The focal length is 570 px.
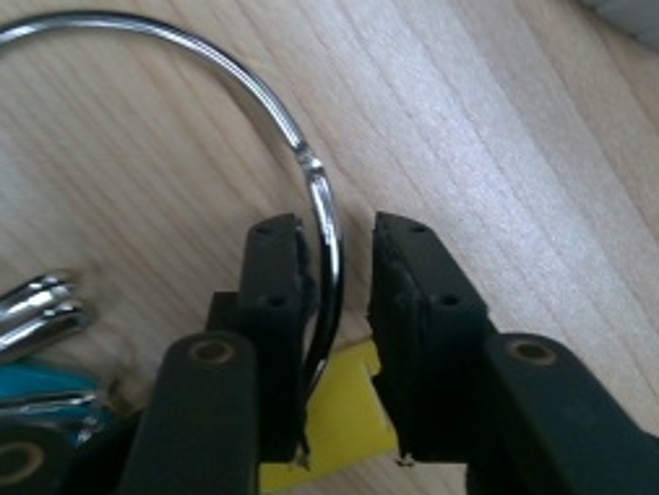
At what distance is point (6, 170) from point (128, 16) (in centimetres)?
3.7

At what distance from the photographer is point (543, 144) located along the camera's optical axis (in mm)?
116

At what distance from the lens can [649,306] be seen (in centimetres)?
12.7

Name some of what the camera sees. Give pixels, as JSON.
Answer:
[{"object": "key ring", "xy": [61, 162]}]

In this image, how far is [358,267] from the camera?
0.380ft

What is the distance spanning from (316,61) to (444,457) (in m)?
0.07

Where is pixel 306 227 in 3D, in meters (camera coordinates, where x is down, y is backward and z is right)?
(-0.004, -0.113, -0.005)

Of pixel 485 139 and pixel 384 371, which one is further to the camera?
pixel 485 139

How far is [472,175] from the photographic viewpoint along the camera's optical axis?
116 mm

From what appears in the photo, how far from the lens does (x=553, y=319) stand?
0.407 ft

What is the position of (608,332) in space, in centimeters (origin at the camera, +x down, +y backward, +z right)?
(1.8, -12.6, 5.9)

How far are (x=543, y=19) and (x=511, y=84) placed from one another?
0.045 feet

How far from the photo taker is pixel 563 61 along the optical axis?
11.4cm

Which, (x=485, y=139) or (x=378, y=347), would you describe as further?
(x=485, y=139)

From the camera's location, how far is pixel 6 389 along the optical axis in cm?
10.1

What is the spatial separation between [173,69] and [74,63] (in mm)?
18

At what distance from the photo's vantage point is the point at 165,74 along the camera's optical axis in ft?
0.34
